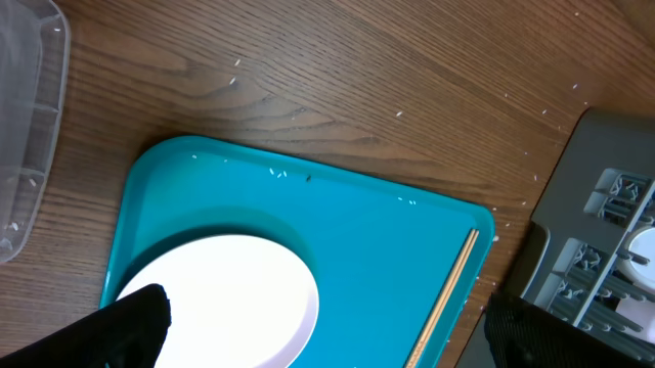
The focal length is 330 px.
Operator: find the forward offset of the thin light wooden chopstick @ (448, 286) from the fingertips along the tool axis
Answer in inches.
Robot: Around 10.3 in
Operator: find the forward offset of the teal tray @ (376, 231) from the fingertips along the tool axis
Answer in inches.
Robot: Around 9.2 in
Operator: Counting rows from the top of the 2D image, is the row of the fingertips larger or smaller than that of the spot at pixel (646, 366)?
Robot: Smaller
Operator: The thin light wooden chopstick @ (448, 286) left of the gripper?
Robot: No
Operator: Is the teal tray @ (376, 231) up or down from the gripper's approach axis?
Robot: Down
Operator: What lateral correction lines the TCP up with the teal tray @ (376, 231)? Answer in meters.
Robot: Right 0.051 m
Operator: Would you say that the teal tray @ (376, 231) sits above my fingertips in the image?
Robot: Yes
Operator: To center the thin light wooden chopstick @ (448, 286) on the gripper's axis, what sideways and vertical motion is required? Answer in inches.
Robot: Right 6.2 in, down 9.4 in
